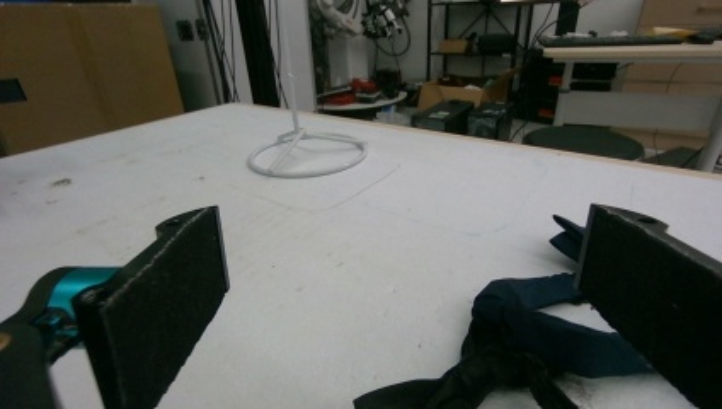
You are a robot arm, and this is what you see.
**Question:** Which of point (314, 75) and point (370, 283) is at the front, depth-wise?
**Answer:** point (370, 283)

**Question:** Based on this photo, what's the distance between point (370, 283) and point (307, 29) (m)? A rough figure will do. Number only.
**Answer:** 2.7

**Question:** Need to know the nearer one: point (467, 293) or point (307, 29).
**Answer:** point (467, 293)

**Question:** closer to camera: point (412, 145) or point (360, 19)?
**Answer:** point (412, 145)

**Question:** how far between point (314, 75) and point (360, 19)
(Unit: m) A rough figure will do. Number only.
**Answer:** 0.6

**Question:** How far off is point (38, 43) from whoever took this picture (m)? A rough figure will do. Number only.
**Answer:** 1.5

